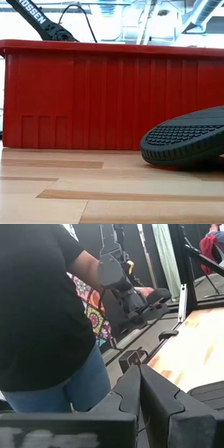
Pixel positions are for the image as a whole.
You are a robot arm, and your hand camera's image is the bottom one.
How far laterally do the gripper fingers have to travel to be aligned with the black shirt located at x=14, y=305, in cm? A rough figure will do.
25 centimetres left
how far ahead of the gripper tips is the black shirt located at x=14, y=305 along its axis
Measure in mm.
about 357 millimetres
